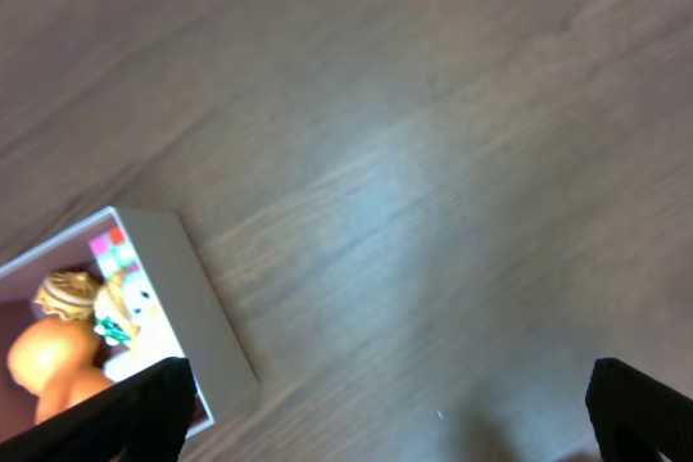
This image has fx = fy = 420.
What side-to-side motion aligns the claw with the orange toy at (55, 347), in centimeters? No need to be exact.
left: 30

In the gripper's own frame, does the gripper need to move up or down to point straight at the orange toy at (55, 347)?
down

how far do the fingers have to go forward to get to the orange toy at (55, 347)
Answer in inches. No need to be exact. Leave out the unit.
9

